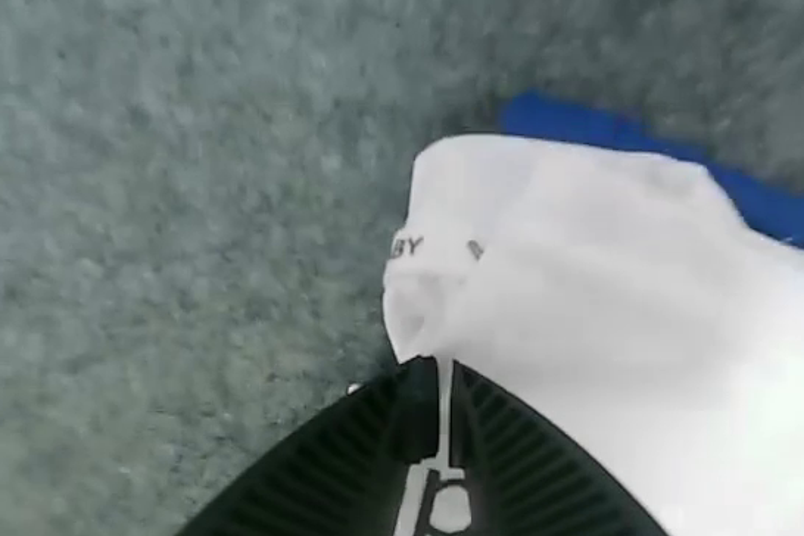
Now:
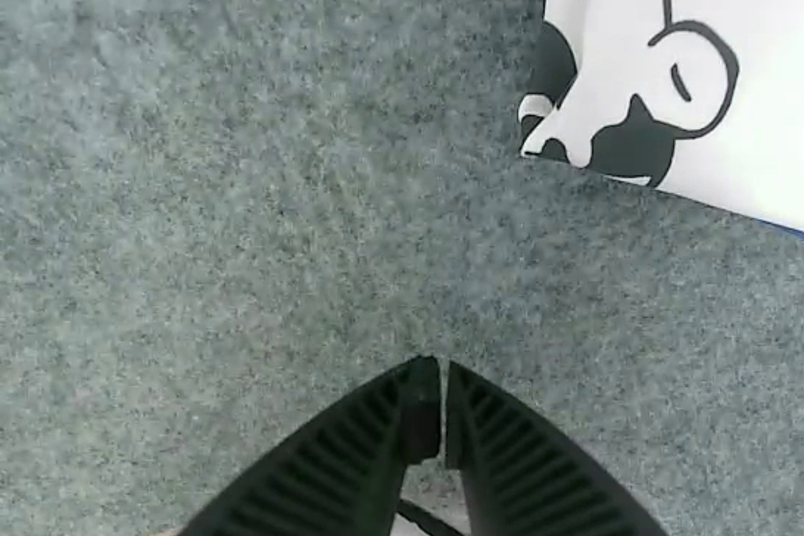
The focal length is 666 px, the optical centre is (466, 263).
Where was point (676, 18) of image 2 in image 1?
out of view
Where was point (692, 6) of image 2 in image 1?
out of view
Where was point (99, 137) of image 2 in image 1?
out of view
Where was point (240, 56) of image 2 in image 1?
out of view
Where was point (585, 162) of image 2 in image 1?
out of view
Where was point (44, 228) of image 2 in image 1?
out of view
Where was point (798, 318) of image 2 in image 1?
out of view
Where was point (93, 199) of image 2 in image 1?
out of view
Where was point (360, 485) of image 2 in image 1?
on the gripper
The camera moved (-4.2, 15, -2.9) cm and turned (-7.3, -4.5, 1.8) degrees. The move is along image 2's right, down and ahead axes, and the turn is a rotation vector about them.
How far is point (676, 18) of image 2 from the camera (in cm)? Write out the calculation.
In image 1: out of view, so can't triangulate
Estimated depth ≈ 16.0 cm
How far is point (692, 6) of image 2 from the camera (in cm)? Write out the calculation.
In image 1: out of view, so can't triangulate
Estimated depth ≈ 16.0 cm
